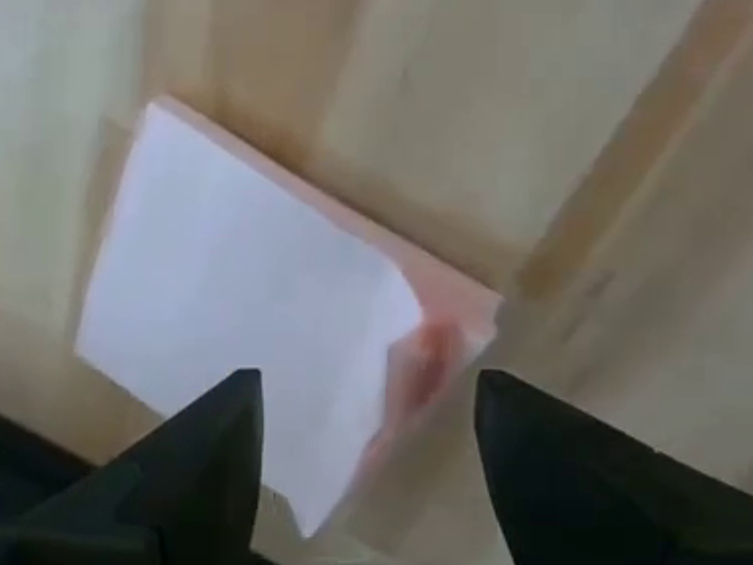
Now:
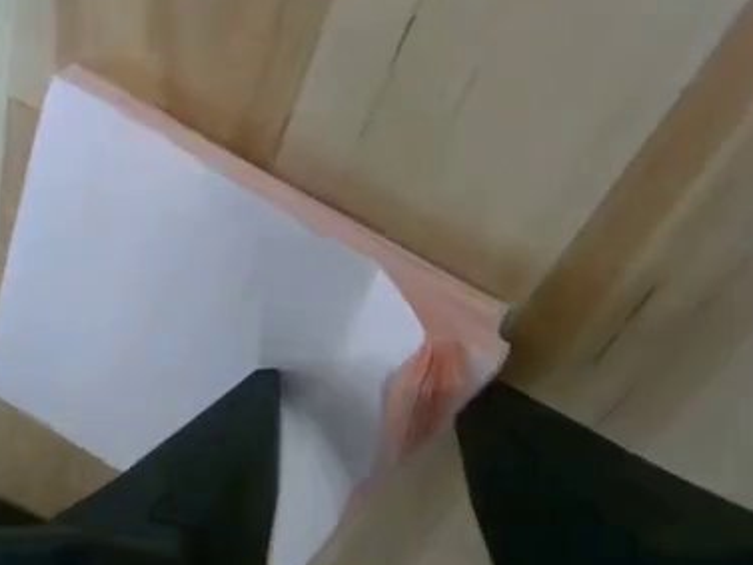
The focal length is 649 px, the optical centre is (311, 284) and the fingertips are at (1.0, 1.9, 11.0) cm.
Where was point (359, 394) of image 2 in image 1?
[371, 357]
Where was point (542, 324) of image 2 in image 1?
[521, 303]
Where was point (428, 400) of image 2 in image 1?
[427, 368]
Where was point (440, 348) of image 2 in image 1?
[438, 326]
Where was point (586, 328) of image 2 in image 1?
[556, 307]
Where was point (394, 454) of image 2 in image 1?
[400, 412]
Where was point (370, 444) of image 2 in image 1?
[378, 403]
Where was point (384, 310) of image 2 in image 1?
[394, 294]
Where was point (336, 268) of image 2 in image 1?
[359, 261]
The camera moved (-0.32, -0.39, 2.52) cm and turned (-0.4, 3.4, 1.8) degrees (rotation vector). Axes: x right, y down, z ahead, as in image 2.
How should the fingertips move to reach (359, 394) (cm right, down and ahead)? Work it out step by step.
Match in image 1: (371, 357)
Lens distortion: small
Without the rotation = (371, 357) rotated by (0.4, -3.4, -1.8) degrees = (334, 351)
Shift in y = 351 − 394 = -43 px
Pixels from centre = 351 − 284 = 67 px
Depth = (focal length × move down − pixels from centre × move ahead) / shift = (649 × (-0.39) − 67 × 2.52) / (-43) = (-253.11 − 168.84) / (-43) = -421.95 / (-43) = 9.8 cm
Right of the camera = (x − centre x) × depth / focal length = (359 − 311) × 9.8 / 649 = 0.7 cm
Down from the camera = (y − centre y) × depth / focal length = (394 − 284) × 9.8 / 649 = 1.7 cm
From the fingertips = (right, down, depth) − fingertips = (0.7, 1.7, 9.8) − (1.0, 1.9, 11.0) = (-0.3, -0.2, -1.2) cm
Between the fingers? yes
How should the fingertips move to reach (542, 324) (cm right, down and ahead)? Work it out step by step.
Match in image 1: (521, 303)
Lens distortion: small
Without the rotation = (521, 303) rotated by (0.4, -3.4, -1.8) degrees = (480, 292)
Shift in x = 480 − 542 = -62 px
Pixels from centre = 480 − 311 = 169 px
Depth = (focal length × move right − pixels from centre × move ahead) / shift = (649 × (-0.32) − 169 × 2.52) / (-62) = (-207.68 − 425.88) / (-62) = -633.56 / (-62) = 10.2 cm
Right of the camera = (x − centre x) × depth / focal length = (542 − 311) × 10.2 / 649 = 3.6 cm
Down from the camera = (y − centre y) × depth / focal length = (324 − 284) × 10.2 / 649 = 0.6 cm
From the fingertips = (right, down, depth) − fingertips = (3.6, 0.6, 10.2) − (1.0, 1.9, 11.0) = (2.6, -1.3, -0.8) cm
Between the fingers? maybe
